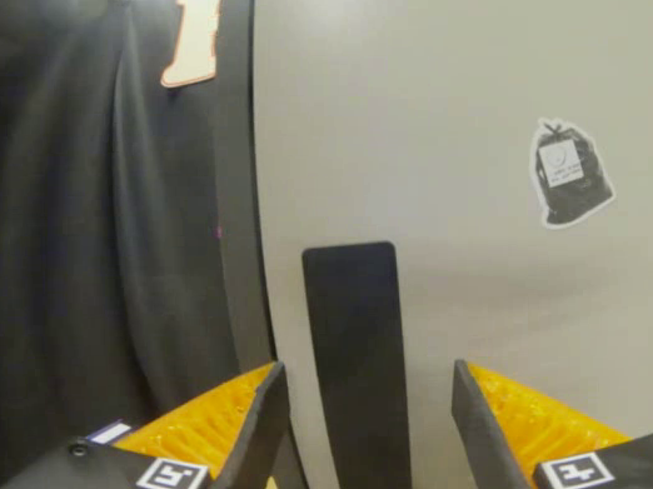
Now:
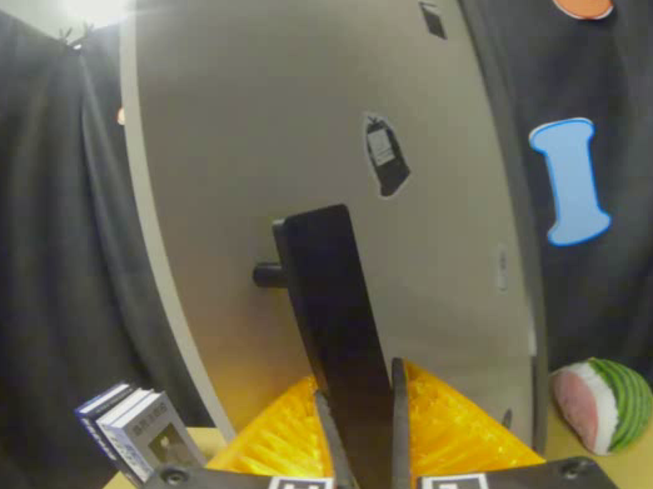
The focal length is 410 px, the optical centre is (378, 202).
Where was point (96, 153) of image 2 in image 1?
[127, 121]
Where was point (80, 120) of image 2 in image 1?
[114, 79]
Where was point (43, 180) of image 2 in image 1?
[55, 143]
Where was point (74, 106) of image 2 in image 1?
[109, 61]
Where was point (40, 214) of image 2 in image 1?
[44, 184]
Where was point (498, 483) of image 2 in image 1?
on the gripper
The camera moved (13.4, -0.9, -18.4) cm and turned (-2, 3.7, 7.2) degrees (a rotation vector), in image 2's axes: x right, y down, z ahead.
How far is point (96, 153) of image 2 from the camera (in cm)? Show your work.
Match in image 1: (127, 121)
Lens distortion: too large to triangulate
Depth ~ 83.7 cm
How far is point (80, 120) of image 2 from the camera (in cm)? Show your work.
Match in image 1: (114, 79)
Lens distortion: too large to triangulate
Depth ~ 86.7 cm
